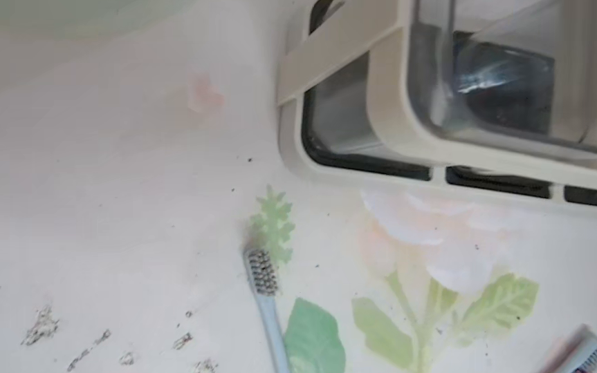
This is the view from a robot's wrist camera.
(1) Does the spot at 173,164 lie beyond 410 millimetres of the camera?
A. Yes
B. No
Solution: B.
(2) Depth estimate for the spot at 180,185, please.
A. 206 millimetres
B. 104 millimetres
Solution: A.
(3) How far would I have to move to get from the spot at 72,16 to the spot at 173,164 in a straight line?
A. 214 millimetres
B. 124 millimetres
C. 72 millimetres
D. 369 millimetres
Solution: C.
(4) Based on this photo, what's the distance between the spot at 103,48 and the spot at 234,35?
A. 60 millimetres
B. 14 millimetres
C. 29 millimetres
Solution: A.
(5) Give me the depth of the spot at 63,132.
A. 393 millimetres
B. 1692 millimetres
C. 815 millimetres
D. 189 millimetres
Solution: D.
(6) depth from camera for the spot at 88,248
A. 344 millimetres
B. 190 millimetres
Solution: B.
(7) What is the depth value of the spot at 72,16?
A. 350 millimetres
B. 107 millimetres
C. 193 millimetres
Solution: C.
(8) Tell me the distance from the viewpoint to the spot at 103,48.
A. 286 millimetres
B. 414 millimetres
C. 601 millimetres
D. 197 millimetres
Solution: D.
